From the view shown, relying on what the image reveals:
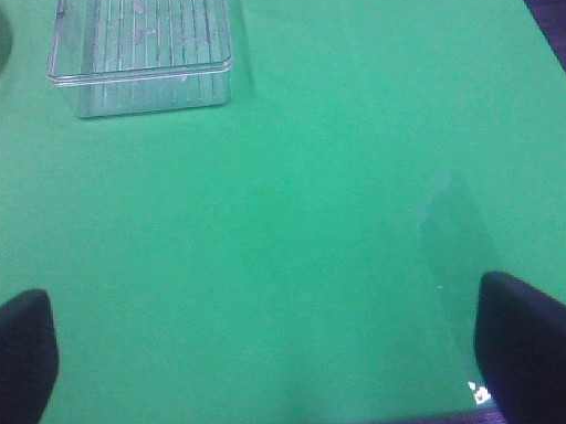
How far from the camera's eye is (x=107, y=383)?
320 millimetres

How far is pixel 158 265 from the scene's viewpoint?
358 mm

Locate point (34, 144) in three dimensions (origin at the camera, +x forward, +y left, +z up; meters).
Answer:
(0.405, 0.185, 0.051)

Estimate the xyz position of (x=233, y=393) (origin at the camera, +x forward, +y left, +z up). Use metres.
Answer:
(0.320, 0.028, -0.102)

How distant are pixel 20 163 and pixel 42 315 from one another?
1.055ft

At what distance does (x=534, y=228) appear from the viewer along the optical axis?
0.38 metres

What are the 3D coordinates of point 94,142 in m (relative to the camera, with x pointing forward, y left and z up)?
(0.408, 0.141, 0.052)

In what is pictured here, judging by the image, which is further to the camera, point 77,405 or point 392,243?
point 392,243

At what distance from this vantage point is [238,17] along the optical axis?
484mm

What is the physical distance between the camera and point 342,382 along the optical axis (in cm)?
32.5

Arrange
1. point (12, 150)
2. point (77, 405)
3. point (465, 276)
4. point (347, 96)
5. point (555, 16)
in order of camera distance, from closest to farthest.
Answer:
point (77, 405) < point (465, 276) < point (12, 150) < point (347, 96) < point (555, 16)

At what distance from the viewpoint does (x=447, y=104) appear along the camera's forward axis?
1.434 feet

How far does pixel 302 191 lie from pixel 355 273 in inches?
2.76

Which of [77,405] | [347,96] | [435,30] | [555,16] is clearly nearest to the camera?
[77,405]

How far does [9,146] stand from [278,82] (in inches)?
8.33

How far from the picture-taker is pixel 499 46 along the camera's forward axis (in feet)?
1.55

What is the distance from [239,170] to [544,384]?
31.3 centimetres

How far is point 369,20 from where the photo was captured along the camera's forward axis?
48.6 centimetres

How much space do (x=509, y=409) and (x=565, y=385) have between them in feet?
0.07

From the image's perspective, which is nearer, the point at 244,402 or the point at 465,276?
the point at 244,402

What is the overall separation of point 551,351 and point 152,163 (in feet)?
1.11

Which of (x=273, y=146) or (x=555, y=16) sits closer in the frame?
(x=273, y=146)

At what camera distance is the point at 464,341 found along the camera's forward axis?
0.34 m
